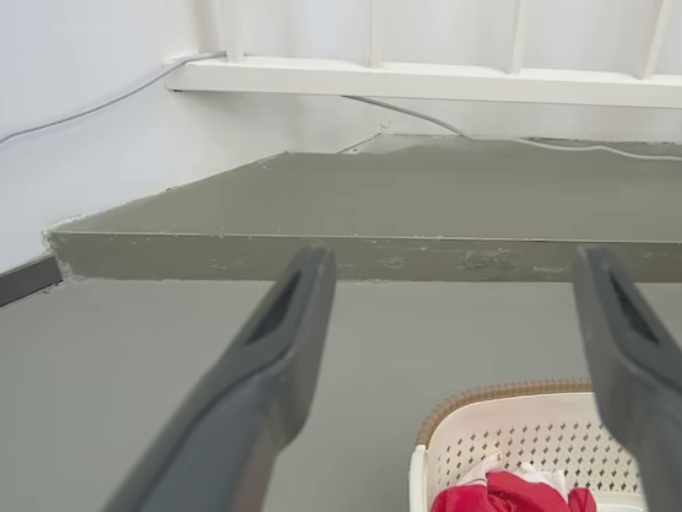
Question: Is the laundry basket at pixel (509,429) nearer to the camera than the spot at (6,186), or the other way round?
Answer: the laundry basket at pixel (509,429)

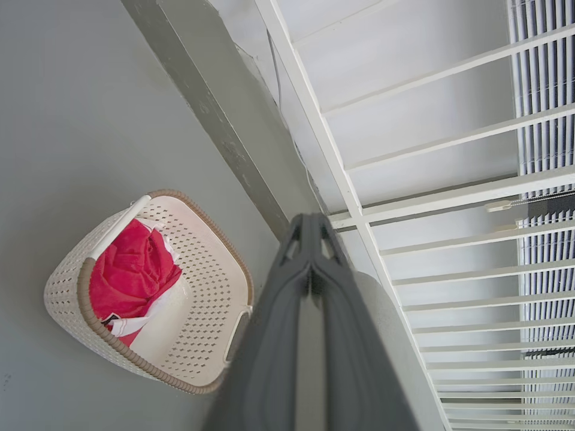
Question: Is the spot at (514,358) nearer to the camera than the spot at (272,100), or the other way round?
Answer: the spot at (272,100)

